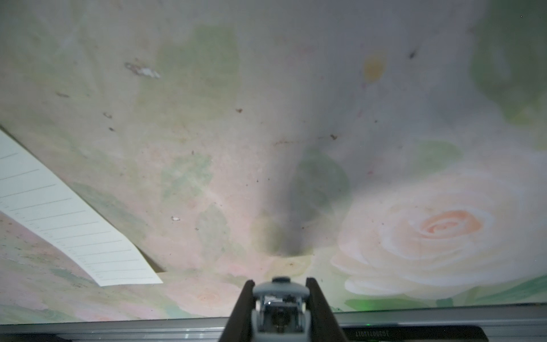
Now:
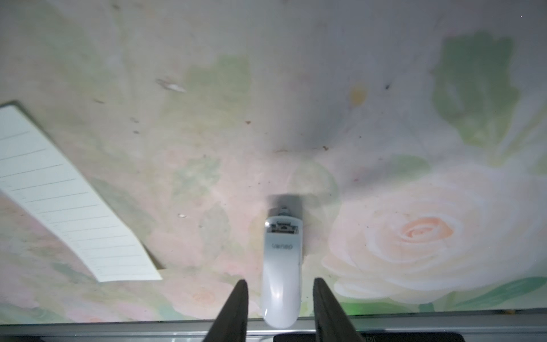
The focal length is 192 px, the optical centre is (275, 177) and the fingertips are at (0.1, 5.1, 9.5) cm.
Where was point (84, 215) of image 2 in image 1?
[73, 221]
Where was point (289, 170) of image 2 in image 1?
[291, 164]
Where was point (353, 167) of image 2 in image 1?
[368, 158]
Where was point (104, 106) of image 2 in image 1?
[70, 100]
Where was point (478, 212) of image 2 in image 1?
[514, 203]
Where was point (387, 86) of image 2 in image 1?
[411, 54]
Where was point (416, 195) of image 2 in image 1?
[441, 187]
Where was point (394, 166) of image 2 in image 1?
[416, 154]
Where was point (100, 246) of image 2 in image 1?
[96, 252]
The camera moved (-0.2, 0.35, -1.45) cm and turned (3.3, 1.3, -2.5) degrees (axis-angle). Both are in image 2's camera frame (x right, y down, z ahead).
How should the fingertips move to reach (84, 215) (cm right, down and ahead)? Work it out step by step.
Same point in image 1: (73, 221)
Lens distortion: small
Without the rotation = (73, 221) rotated by (-3.3, -1.3, 2.5) degrees = (59, 225)
Shift in x = 59 − 84 = -25 px
Pixels from centre = 59 − 275 = -216 px
Depth = (focal length × move right − pixels from centre × move ahead) / shift = (192 × (-0.2) − (-216) × (-1.45)) / (-25) = (-38.4 − 313.2) / (-25) = -351.6 / (-25) = 14.1 cm
Right of the camera ≈ -14.1 cm
Down from the camera ≈ 2.6 cm
From the fingertips = (right, down, depth) − fingertips = (-14.1, 2.6, 14.1) − (0.1, 5.1, 9.5) = (-14.2, -2.5, 4.6) cm
If I closed now, would that point be between the fingertips? no
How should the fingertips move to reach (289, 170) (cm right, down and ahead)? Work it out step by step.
Same point in image 1: (291, 164)
Lens distortion: small
Without the rotation = (291, 164) rotated by (-3.3, -1.3, 2.5) degrees = (287, 176)
Shift in y = 176 − 170 = 6 px, too small to triangulate
Estimated depth ≈ 10.5 cm
Right of the camera = (x − centre x) × depth / focal length = (289 − 275) × 10.5 / 192 = 0.8 cm
Down from the camera = (y − centre y) × depth / focal length = (170 − 177) × 10.5 / 192 = -0.4 cm
From the fingertips = (right, down, depth) − fingertips = (0.8, -0.4, 10.5) − (0.1, 5.1, 9.5) = (0.7, -5.5, 1.0) cm
If I closed now, would that point be between the fingertips? no
